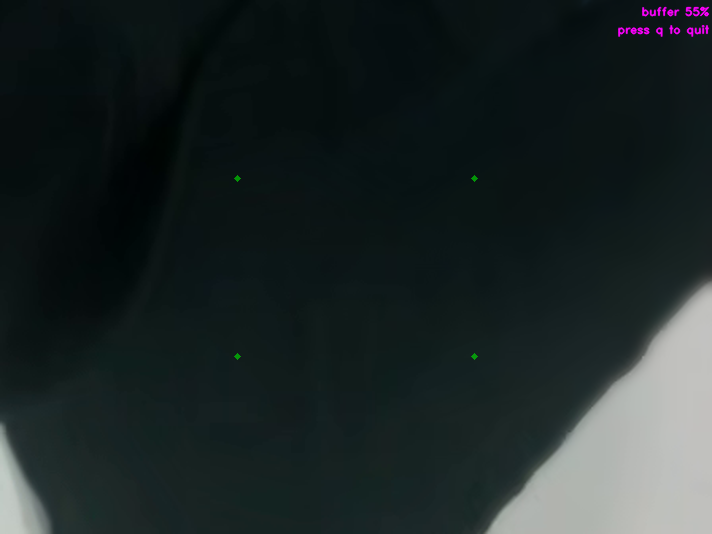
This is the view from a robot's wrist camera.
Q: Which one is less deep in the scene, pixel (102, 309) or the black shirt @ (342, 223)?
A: Pixel (102, 309)
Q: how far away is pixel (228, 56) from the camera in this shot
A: Approximately 10.6 inches
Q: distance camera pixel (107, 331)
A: Approximately 10.2 inches
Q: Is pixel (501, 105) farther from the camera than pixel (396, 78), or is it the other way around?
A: Pixel (501, 105)
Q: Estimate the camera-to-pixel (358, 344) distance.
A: Approximately 15.1 inches
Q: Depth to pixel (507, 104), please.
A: Approximately 15.9 inches
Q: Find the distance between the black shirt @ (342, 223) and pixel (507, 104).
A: Approximately 4.1 inches
